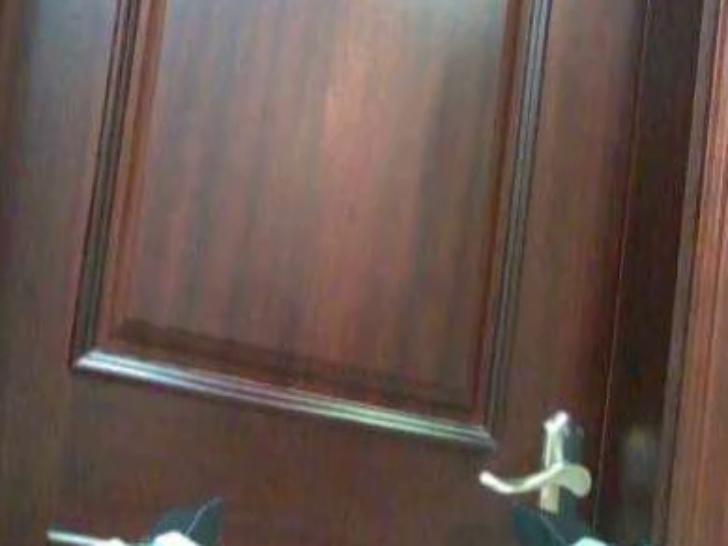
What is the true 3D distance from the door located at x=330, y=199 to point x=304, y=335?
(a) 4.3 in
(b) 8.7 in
a
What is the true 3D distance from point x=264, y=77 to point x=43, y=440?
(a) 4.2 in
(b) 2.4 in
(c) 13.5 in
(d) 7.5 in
c
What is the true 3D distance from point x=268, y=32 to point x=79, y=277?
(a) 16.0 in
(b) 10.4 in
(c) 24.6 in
b
